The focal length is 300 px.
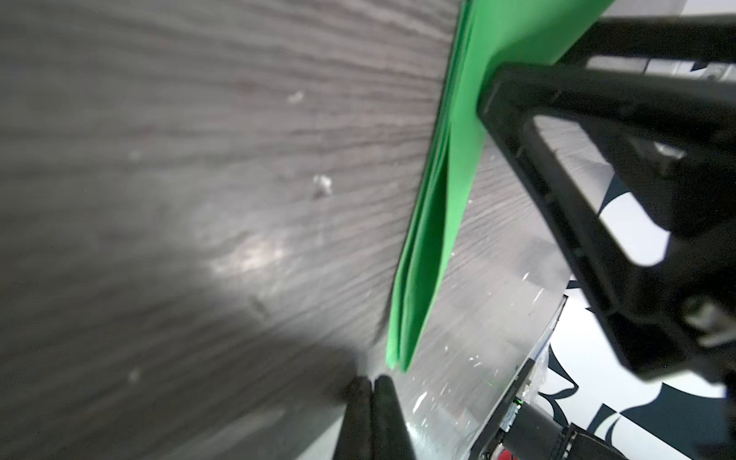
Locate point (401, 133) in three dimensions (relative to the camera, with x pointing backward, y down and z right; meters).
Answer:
(-0.068, -0.020, 0.008)

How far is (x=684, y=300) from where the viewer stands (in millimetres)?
68

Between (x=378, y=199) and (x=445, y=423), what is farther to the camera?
(x=445, y=423)

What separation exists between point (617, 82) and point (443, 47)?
37 mm

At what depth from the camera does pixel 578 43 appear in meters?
0.096

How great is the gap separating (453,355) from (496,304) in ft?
0.171

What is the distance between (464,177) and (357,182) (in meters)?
0.043

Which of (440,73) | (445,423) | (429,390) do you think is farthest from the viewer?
(445,423)

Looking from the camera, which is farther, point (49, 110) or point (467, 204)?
point (467, 204)

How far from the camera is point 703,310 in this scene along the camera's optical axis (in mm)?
65

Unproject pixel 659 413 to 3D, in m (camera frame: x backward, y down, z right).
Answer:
(-0.568, 0.320, 0.544)

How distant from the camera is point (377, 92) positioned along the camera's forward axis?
5.8 cm

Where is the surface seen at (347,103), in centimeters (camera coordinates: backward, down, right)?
(-5.4, -2.1, -0.4)

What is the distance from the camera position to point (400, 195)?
77 mm

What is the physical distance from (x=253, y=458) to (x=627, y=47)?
147mm

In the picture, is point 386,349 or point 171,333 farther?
point 386,349

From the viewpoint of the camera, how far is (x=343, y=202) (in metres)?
0.063

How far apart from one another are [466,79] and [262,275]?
6.5cm

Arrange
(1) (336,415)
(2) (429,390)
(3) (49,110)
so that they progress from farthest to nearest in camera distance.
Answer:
(2) (429,390) → (1) (336,415) → (3) (49,110)

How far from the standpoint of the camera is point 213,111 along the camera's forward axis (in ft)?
0.129

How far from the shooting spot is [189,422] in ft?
0.180

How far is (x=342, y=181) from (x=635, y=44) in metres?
0.099

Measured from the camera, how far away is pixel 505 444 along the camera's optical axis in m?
0.400
